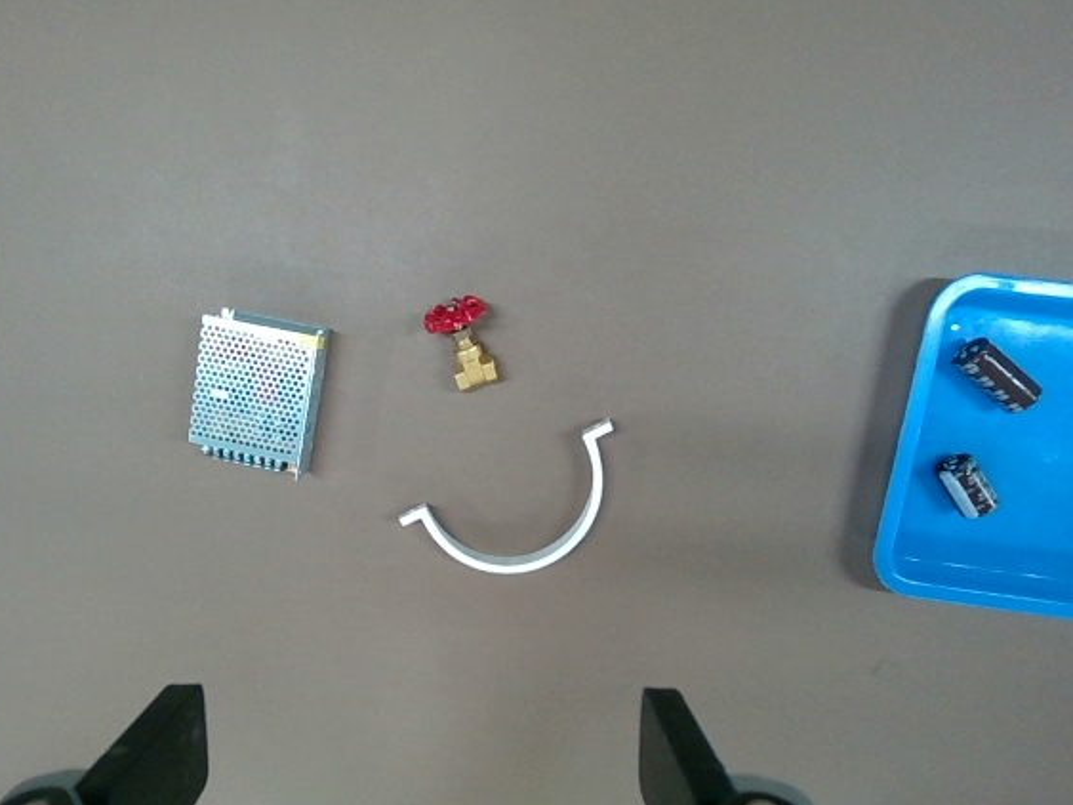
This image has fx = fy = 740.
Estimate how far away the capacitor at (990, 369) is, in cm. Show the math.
Actual span ≈ 6.5 cm
Opposite edges: (965, 346), (1030, 405)
Span in the image = √((1030 - 965)² + (405 - 346)²) = 88 px
Depth = focal length × actual span / span in the image = 740 × 6.5 / 88 = 54.7 cm
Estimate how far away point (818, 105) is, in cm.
57.9
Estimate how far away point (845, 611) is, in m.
0.646
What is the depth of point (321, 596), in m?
0.684
